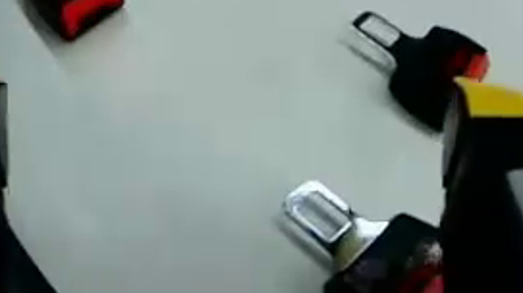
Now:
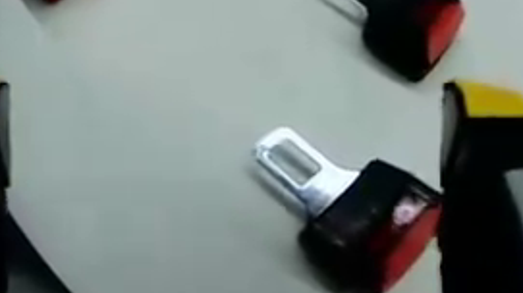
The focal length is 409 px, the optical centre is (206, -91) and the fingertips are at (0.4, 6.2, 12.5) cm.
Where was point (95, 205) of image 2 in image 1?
[121, 252]
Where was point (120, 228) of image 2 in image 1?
[145, 276]
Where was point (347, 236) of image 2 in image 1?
[373, 286]
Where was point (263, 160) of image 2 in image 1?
[292, 214]
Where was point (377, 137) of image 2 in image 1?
[402, 189]
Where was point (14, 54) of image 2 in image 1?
[30, 91]
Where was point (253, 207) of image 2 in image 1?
[281, 258]
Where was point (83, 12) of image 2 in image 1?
[104, 52]
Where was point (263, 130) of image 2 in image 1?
[292, 183]
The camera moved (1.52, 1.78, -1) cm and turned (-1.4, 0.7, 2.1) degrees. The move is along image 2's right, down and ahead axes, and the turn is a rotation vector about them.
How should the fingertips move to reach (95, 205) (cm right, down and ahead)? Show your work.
Same point in image 1: (121, 252)
Lens distortion: too large to triangulate
Depth ≈ 14.0 cm
Right of the camera ≈ -4.9 cm
Down from the camera ≈ 13.0 cm
From the fingertips = (right, down, depth) − fingertips = (-4.9, 13.0, 14.0) − (0.4, 6.2, 12.5) = (-5.3, 6.8, 1.5) cm
Between the fingers? no
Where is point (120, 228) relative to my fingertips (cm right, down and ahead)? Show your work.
Same point in image 1: (145, 276)
Lens distortion: too large to triangulate
Depth ≈ 13.1 cm
Right of the camera ≈ -3.6 cm
Down from the camera ≈ 13.5 cm
From the fingertips = (right, down, depth) − fingertips = (-3.6, 13.5, 13.1) − (0.4, 6.2, 12.5) = (-4.0, 7.3, 0.6) cm
Between the fingers? no
